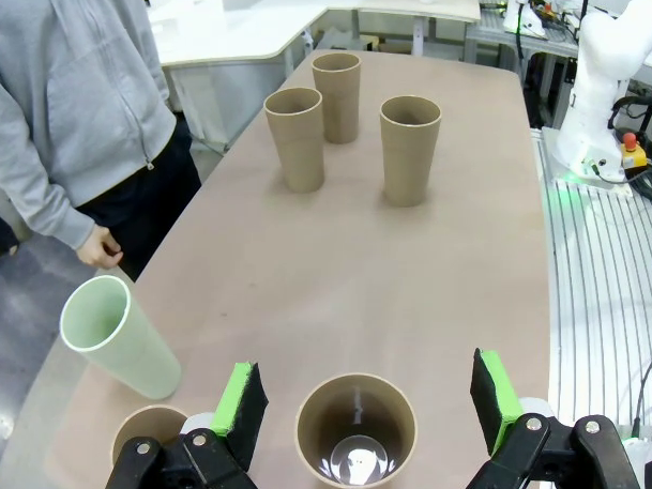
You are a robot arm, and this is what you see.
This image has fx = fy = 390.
> Check: pixel (469, 445) nearer than 25 centimeters to camera? Return a boolean.
False
> What's the distance from my viewpoint to pixel (324, 280), in cm?
52.4 centimeters
> camera to pixel (571, 34) distance pls
Answer in cm.
162.0 centimeters
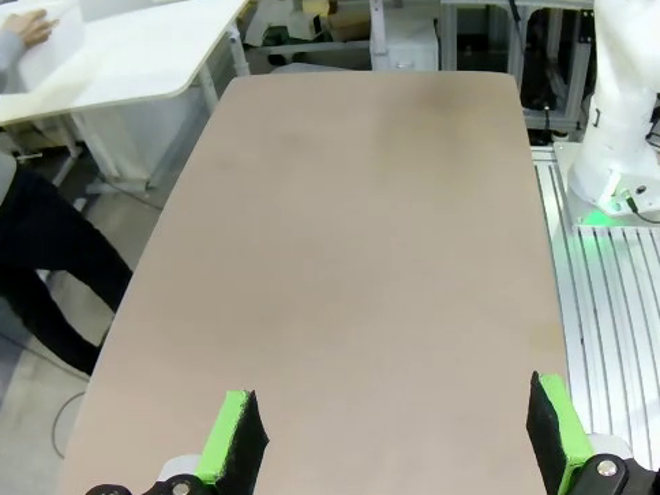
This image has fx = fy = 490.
> Check: pixel (308, 27) nearer than 220 centimeters to camera? Return a boolean.
False
> What's the distance from my viewpoint to pixel (533, 79), in cm?
220.4 centimeters
> camera to pixel (595, 306) distance pls
Answer in cm.
71.8 centimeters
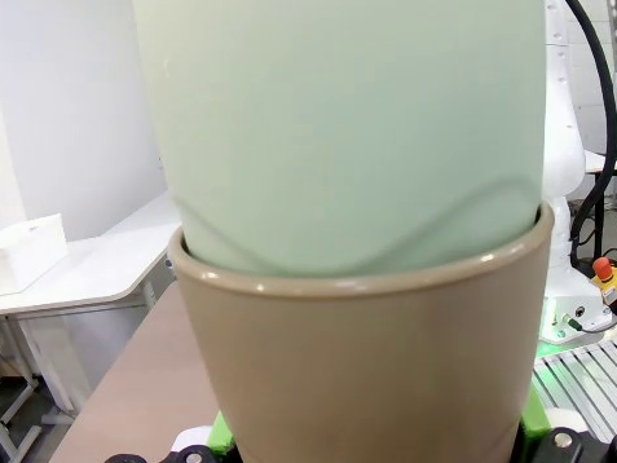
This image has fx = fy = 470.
> Check: pixel (324, 111) nearer than 9 centimeters to camera? Return a boolean.
True
> What's the distance from my viewpoint to pixel (508, 95), in cm?
6.7 centimeters
> camera to pixel (123, 439) distance pls
Answer in cm.
53.8 centimeters
